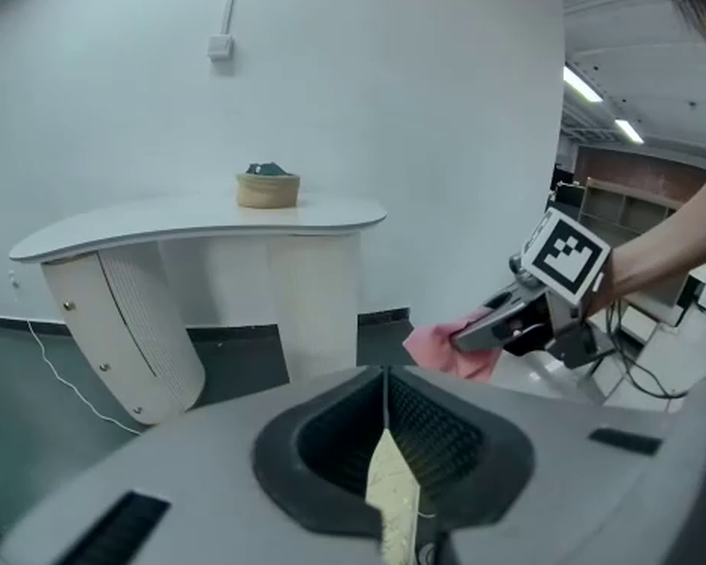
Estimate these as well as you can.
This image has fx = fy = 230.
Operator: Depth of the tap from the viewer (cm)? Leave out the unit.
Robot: Can't see any tap.
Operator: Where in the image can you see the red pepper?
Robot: No red pepper visible.
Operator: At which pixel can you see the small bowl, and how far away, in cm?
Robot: (268,187), 55.6 cm
